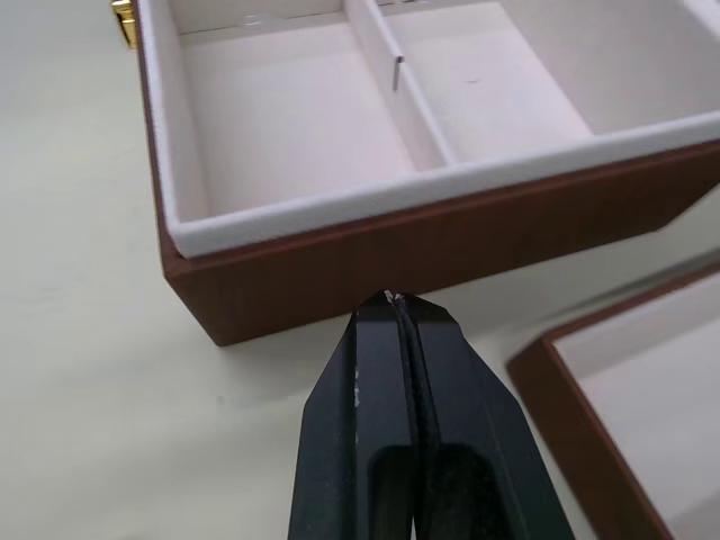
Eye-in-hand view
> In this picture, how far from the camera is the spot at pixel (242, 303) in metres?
0.113 m
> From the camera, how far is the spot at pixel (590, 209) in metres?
0.128 m
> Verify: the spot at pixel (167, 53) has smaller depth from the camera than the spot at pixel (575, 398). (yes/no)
no
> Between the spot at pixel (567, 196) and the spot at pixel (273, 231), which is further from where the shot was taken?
the spot at pixel (567, 196)
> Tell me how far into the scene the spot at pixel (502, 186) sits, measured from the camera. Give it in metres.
0.108 m
